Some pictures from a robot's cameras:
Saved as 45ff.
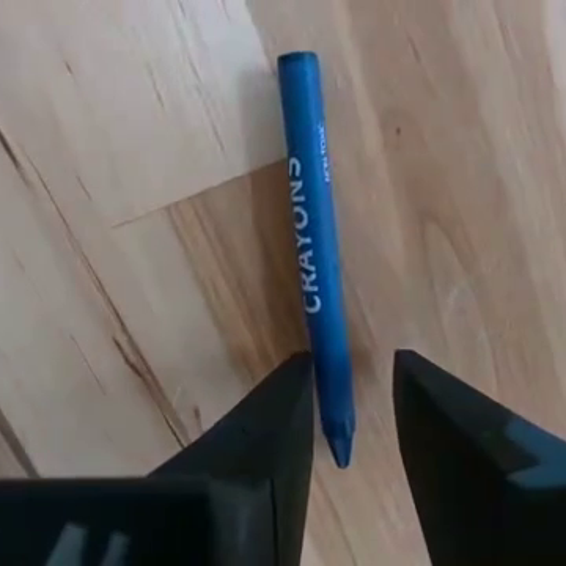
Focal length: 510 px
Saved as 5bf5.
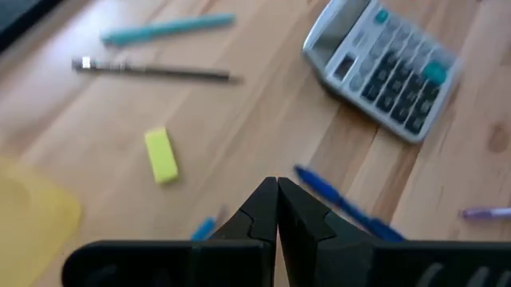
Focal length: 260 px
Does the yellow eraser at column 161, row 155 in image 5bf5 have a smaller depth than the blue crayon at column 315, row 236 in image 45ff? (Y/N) N
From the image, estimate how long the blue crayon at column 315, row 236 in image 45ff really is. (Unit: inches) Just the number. 3.3
